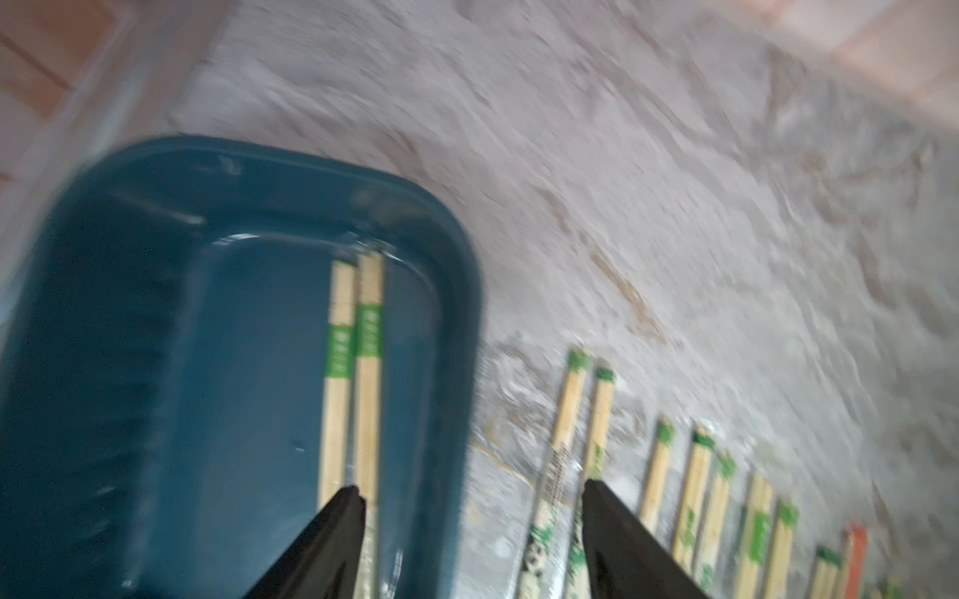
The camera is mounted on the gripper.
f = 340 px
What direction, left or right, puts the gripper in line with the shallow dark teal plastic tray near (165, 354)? left
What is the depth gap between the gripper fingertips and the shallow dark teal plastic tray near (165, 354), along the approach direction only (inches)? around 3.2 in
